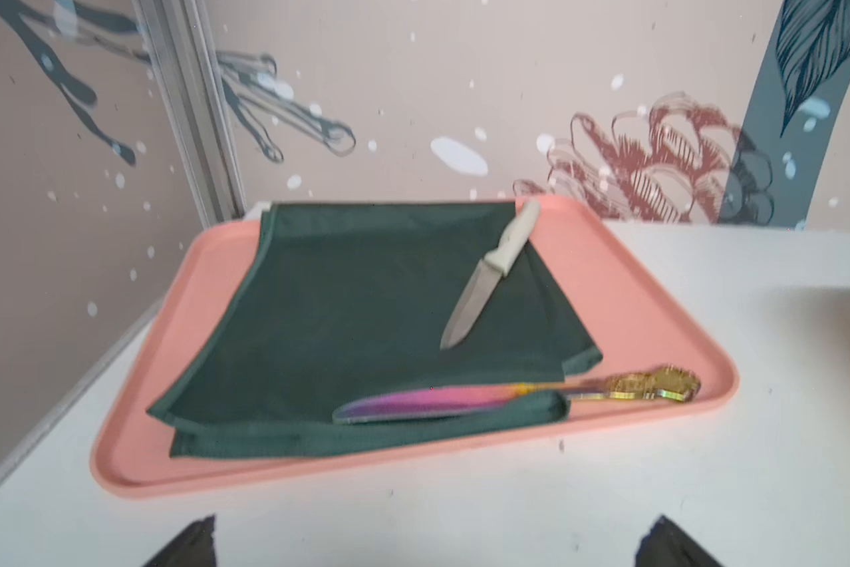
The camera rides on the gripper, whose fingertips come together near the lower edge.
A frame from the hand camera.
By how much should the gripper move forward to bring its tips level with the blade @ <481, 285>, in mm? Leave out the unit.

256

Side of the blade @ <481, 285> with respect to the end effector: left or right?

right

